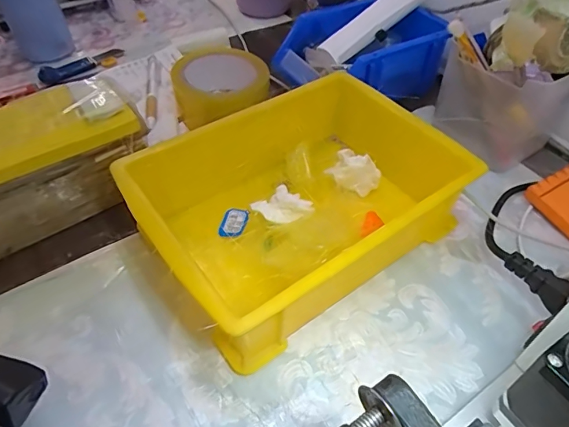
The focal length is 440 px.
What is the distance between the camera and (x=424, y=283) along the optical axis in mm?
356

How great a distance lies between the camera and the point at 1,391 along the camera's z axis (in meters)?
0.248

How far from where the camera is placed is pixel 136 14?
68.9 cm

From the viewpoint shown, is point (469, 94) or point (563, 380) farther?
point (469, 94)

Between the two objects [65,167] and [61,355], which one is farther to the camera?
[65,167]

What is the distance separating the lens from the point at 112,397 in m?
0.298

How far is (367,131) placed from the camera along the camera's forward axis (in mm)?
410

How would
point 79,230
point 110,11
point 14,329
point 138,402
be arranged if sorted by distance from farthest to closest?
point 110,11 > point 79,230 > point 14,329 > point 138,402

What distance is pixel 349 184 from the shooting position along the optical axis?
40.1cm

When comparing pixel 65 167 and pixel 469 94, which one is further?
pixel 469 94

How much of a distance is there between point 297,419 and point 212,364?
2.74 inches

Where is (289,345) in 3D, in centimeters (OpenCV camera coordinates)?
(0.4, 9.5, 32.1)

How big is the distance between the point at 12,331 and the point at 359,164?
305 mm

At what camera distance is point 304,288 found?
0.272m

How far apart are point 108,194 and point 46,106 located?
87mm

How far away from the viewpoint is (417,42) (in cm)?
46.9

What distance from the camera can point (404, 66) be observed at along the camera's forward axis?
0.487m

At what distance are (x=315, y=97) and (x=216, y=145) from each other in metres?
0.104

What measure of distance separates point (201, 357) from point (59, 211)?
0.583 feet

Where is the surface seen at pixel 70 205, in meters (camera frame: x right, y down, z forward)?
(-0.181, -0.007, 0.383)

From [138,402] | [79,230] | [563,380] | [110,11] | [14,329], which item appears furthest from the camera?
[110,11]

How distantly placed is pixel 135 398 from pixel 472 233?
30.3 cm

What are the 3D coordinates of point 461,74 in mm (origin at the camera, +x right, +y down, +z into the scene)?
(173, -135, 427)
